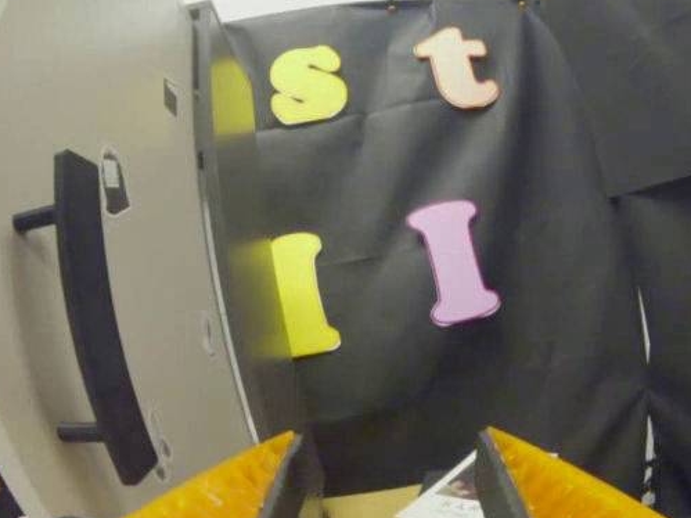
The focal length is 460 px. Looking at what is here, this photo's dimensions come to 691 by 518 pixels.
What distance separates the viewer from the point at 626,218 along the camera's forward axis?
1.336ft

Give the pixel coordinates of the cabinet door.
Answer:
(81, 213)

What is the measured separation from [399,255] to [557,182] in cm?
19.4

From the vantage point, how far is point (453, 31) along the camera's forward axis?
1.503ft

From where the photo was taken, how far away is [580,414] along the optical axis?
1.367 ft

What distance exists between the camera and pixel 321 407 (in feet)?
1.433

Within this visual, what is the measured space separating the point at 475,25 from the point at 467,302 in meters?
0.378

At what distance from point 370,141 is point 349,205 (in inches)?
3.28

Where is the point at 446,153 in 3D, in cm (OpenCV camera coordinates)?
(10.6, -12.8, 44.9)

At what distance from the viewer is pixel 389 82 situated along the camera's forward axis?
1.537ft

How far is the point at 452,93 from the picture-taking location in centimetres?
45.1

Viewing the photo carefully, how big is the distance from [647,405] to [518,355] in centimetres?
19.4

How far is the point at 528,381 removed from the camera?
0.424 meters

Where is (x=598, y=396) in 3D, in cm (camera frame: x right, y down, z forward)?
(28.0, 17.6, 41.6)

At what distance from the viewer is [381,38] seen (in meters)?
0.478
